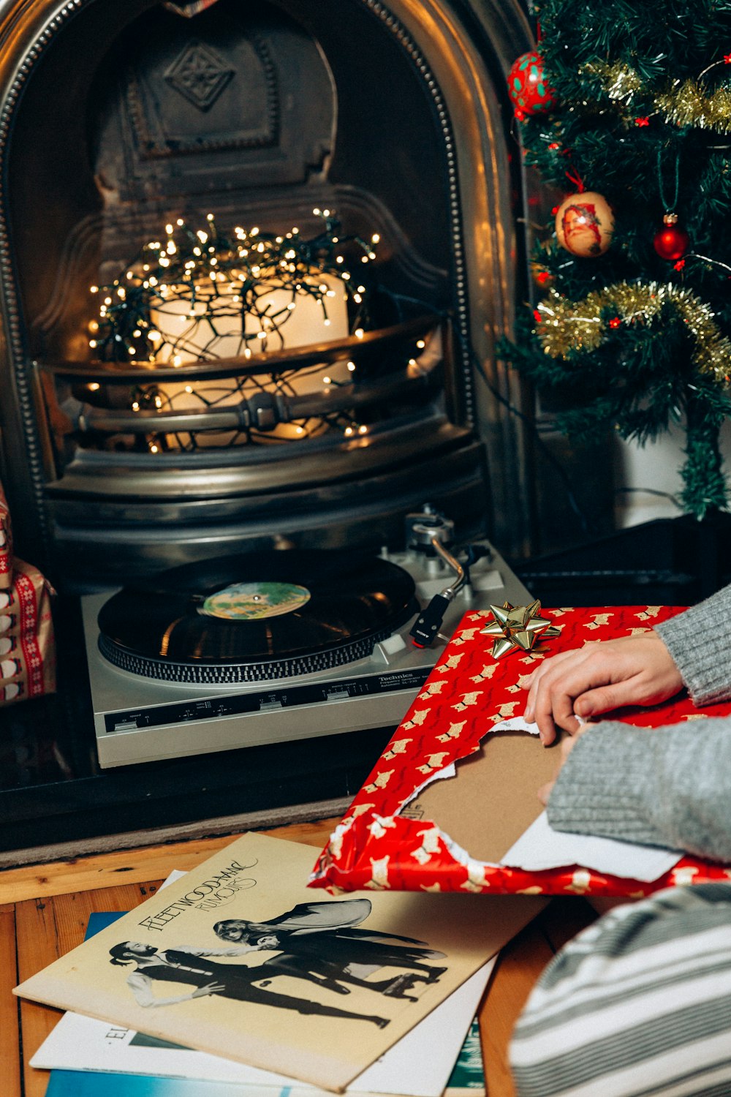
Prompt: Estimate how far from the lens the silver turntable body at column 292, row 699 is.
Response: Around 1.5 m

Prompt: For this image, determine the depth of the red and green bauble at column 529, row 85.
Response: Around 1.7 m

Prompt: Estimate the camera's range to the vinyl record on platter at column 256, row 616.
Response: Around 1.6 m

